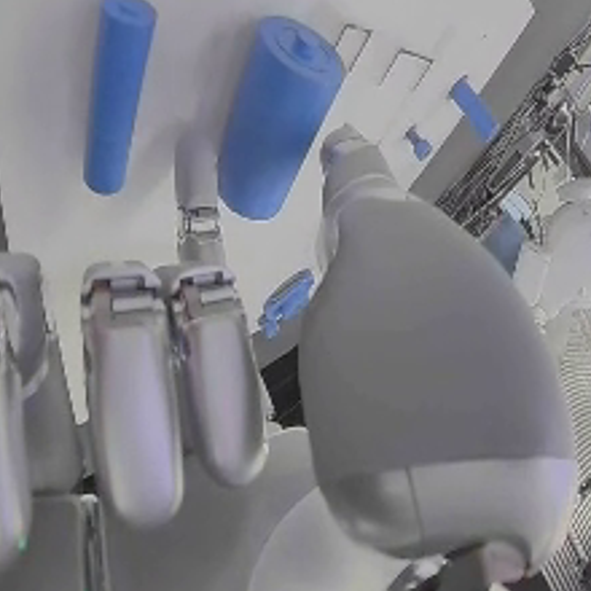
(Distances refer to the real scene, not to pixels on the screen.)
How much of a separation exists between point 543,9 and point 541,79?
0.290 m

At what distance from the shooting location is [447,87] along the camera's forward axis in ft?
0.803

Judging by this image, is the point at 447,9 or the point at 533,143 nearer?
the point at 447,9

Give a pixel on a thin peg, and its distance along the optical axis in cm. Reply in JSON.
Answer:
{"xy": [119, 92], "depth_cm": 8.3}

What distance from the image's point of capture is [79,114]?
95 mm

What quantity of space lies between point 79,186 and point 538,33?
1.516 ft

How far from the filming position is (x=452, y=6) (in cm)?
17.1

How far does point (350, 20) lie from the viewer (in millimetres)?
135

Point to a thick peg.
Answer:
(275, 116)

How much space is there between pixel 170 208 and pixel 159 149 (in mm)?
33

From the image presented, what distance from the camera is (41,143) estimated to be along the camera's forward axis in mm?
93

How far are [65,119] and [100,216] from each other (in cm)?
4.5

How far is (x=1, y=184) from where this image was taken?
0.092 m

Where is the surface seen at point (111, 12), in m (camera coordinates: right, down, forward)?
(-0.045, -0.054, 0.069)

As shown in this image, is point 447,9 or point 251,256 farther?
point 251,256

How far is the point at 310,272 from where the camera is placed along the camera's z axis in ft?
1.212

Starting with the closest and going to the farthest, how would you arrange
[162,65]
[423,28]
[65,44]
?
[65,44] → [162,65] → [423,28]

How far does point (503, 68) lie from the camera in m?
0.321

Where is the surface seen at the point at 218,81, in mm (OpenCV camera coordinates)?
(-28, -62, 121)
